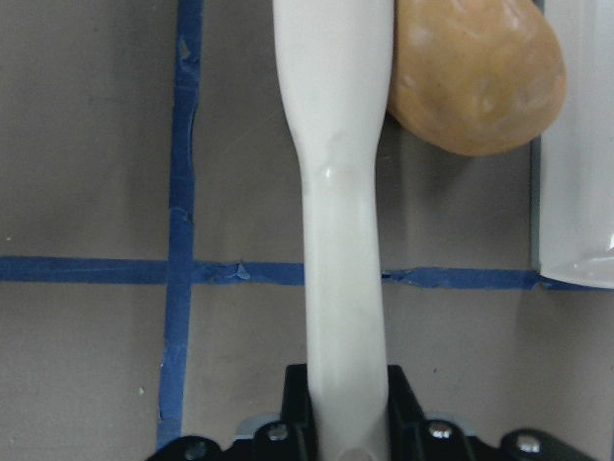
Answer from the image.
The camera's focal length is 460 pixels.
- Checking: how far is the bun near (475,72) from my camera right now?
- 6 inches
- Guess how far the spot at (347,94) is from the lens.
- 6 inches
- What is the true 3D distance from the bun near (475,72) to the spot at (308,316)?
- 4 inches
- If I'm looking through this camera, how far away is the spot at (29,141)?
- 7 inches
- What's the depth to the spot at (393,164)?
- 8 inches
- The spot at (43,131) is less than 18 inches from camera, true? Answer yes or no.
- yes
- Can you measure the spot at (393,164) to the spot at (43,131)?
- 6 inches
